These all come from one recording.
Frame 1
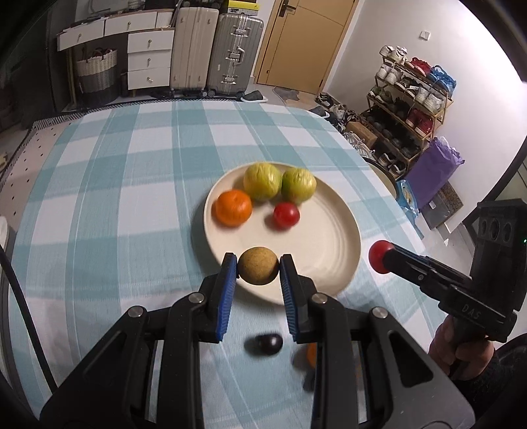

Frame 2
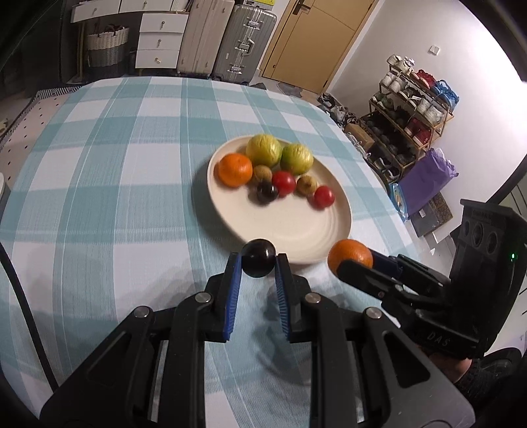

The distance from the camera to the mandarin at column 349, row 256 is 14.9 cm.
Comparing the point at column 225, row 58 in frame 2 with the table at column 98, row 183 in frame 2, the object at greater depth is the point at column 225, row 58 in frame 2.
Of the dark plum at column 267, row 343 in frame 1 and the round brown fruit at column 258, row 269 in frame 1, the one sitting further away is the dark plum.
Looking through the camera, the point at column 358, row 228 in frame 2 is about 29.1 cm away.
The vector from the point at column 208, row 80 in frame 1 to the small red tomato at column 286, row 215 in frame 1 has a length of 157.0 cm.
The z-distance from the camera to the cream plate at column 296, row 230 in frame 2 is 24.1 cm.
